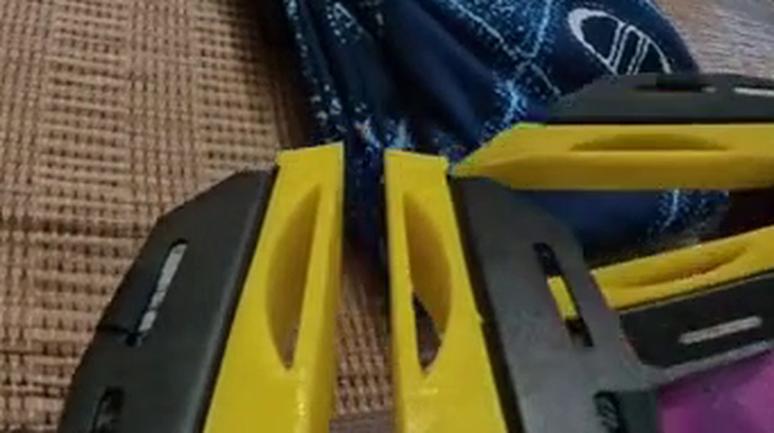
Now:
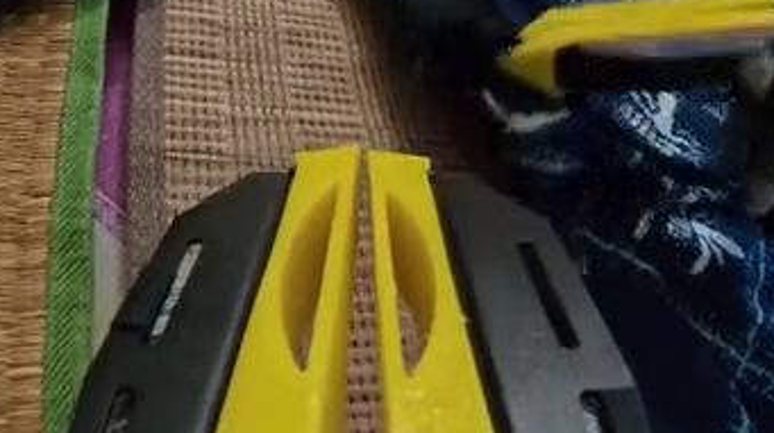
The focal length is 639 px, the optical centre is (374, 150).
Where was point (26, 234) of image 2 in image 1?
out of view
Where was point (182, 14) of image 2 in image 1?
out of view
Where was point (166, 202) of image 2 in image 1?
out of view
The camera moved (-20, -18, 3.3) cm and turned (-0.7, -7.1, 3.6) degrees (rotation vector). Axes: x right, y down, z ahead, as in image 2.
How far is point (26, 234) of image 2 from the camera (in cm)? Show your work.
Same point in image 1: out of view, so can't triangulate
Depth by eye ≈ 26.6 cm
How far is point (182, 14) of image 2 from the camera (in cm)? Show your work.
Same point in image 1: out of view, so can't triangulate
Depth by eye ≈ 37.8 cm
